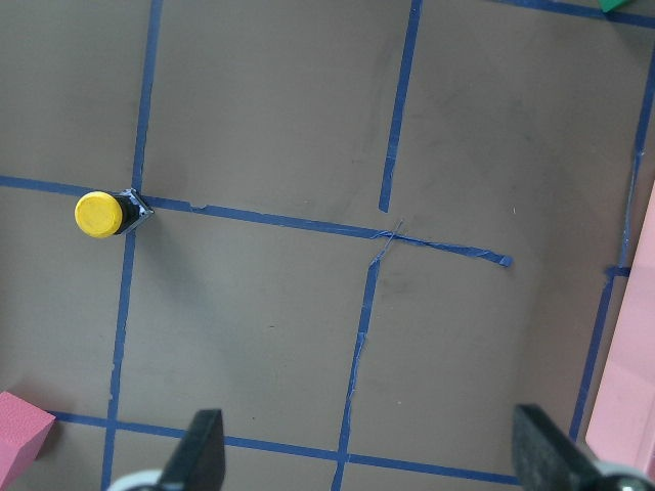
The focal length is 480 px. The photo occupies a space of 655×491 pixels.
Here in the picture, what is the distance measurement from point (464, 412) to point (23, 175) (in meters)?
0.502

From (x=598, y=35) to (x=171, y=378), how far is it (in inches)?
21.06

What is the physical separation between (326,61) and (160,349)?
0.329 metres

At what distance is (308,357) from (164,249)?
0.181 meters

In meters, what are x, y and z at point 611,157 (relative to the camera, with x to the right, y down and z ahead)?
(0.274, -0.088, 0.459)

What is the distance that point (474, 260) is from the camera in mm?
472

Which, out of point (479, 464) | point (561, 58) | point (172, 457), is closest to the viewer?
point (172, 457)

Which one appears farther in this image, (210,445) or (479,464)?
(479,464)

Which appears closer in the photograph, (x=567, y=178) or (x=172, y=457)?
(x=172, y=457)

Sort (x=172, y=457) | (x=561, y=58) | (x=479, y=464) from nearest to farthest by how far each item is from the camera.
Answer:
(x=172, y=457)
(x=561, y=58)
(x=479, y=464)

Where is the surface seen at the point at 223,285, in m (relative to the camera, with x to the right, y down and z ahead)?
(-0.105, 0.039, 0.475)

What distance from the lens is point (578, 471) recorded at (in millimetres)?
110

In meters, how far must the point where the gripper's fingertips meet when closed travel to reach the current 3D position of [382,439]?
0.367

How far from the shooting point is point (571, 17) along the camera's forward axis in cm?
44.3

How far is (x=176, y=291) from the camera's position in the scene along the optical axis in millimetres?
476

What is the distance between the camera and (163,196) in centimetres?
46.5

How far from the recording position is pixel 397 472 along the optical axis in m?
0.500

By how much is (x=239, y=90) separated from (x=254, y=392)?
301 millimetres

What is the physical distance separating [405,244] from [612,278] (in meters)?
0.210

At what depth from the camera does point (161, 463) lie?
0.499 m

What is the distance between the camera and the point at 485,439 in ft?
1.625

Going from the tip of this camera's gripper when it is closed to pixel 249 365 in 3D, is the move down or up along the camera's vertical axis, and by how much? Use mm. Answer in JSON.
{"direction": "down", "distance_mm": 63}

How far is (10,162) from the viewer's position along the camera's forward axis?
0.461m

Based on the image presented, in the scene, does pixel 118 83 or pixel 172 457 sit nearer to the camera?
pixel 172 457

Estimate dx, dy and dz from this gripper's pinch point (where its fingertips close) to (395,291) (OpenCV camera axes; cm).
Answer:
(5.5, -1.4, 31.6)

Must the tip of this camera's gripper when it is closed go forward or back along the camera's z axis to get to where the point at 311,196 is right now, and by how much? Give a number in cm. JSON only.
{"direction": "forward", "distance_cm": 30.4}

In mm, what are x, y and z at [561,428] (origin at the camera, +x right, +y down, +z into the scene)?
(242, 189, 493)
